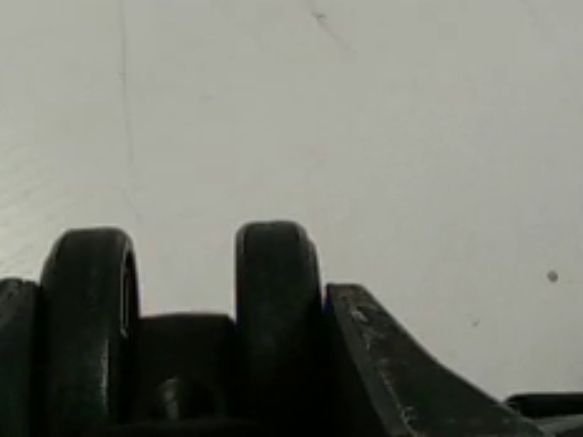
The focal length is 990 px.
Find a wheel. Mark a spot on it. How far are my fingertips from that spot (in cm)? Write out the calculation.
Where the fingertips would meet: pixel (181, 303), depth: about 14.9 cm
Wheel: pixel (89, 277), depth: about 13.6 cm
Forward = object depth - fingertip depth = 13.6 - 14.9 = -1.3 cm
Right of the fingertips: about -1.2 cm
Down from the fingertips: about -0.5 cm
Distance = sqrt(forward^2 + right^2 + down^2) = sqrt((-1.3)^2 + (-1.2)^2 + (-0.5)^2) = 1.8 cm
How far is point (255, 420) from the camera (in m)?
0.124
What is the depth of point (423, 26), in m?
0.444
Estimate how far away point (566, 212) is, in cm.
46.2
